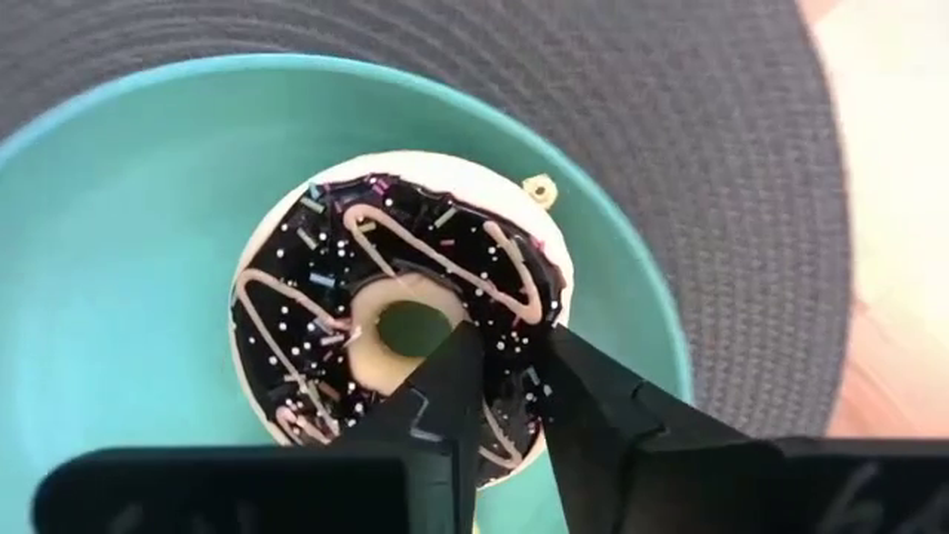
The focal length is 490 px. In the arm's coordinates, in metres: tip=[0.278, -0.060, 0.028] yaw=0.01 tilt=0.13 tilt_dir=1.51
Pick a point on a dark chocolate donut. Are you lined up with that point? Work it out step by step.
Dark chocolate donut: at (297, 310)
Where the gripper would land: (519, 349)
Offset right in the image ≈ -0.047 m
Offset up in the image ≈ 0.010 m
Image right, in the arm's axes = (cos(yaw), sin(yaw)) = (cos(0.01), sin(0.01)) = (1.000, 0.010)
Image up, in the arm's axes = (-sin(yaw), cos(yaw)) = (-0.010, 1.000)
Move = offset right × image right + offset up × image up = -0.047 × (1.000, 0.010) + 0.010 × (-0.010, 1.000) = (-0.047, 0.010) m
New position = tip + move = (0.278, -0.060) + (-0.047, 0.010) = (0.231, -0.050) m
Distance to move = √((-0.047)² + 0.010²) = 0.048 m
Lined up (within 0.02 m)? 0.048 ≥ 0.02, so no
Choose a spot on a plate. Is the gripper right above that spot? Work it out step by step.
Plate: at (120, 267)
Where the gripper would land: (519, 349)
Offset right in the image ≈ -0.109 m
Offset up in the image ≈ 0.012 m
Image right, in the arm's axes = (cos(yaw), sin(yaw)) = (cos(0.01), sin(0.01)) = (1.000, 0.010)
Image up, in the arm's axes = (-sin(yaw), cos(yaw)) = (-0.010, 1.000)
Move = offset right × image right + offset up × image up = -0.109 × (1.000, 0.010) + 0.012 × (-0.010, 1.000) = (-0.109, 0.011) m
New position = tip + move = (0.278, -0.060) + (-0.109, 0.011) = (0.169, -0.049) m
Distance to move = √((-0.109)² + 0.011²) = 0.110 m
Lined up (within 0.02 m)? 0.110 ≥ 0.02, so no
